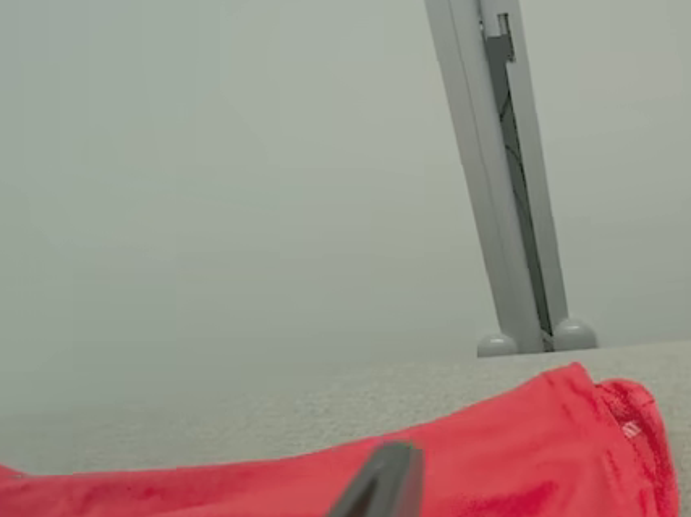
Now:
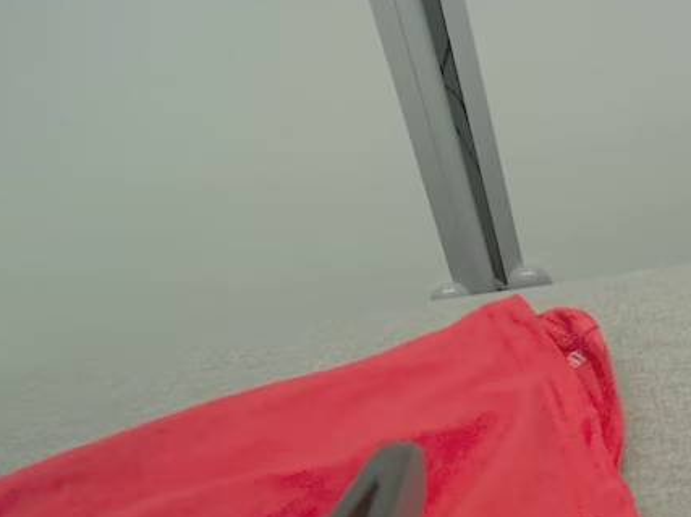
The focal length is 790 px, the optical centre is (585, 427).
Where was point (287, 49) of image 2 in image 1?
[359, 109]
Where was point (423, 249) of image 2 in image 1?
[474, 300]
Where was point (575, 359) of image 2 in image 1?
[630, 429]
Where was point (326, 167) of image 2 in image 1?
[388, 219]
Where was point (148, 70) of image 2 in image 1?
[227, 122]
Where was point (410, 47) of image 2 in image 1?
[475, 112]
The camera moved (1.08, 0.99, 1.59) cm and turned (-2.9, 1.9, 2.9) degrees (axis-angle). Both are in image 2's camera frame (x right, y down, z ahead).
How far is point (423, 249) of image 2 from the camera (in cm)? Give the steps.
In image 1: (474, 300)
Lens distortion: small
Corrected for the turn = (474, 300) rotated by (2.9, -1.9, -2.9) degrees = (439, 264)
Shift in x = 439 - 423 = 16 px
Pixels from centre = 439 - 585 = -146 px
Depth = (focal length · move right - pixels from centre · move ahead) / shift = (790 · 1.08 - (-146) · 1.59) / 16 = (853.2 - (-232.14)) / 16 = 1085.34 / 16 = 67.8 cm
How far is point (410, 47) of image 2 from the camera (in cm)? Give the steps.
In image 1: (475, 112)
Lens distortion: small
Corrected for the turn = (475, 112) rotated by (2.9, -1.9, -2.9) degrees = (428, 70)
Shift in y = 70 - 47 = 23 px
Pixels from centre = 70 - 427 = -357 px
Depth = (focal length · move down - pixels from centre · move ahead) / shift = (790 · 0.99 - (-357) · 1.59) / 23 = (782.1 - (-567.63)) / 23 = 1349.73 / 23 = 58.7 cm
